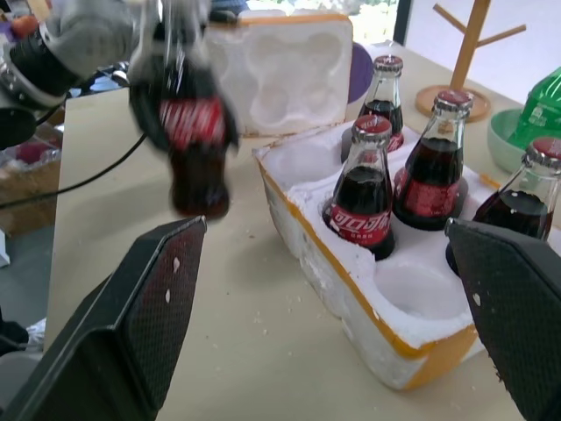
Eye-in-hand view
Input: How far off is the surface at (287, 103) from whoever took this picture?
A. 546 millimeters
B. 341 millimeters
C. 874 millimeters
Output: A
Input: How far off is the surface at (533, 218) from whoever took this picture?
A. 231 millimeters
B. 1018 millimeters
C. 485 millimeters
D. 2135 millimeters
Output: A
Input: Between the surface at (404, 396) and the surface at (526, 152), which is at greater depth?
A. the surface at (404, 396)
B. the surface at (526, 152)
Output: A
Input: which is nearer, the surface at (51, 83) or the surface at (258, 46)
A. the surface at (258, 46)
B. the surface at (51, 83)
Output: B
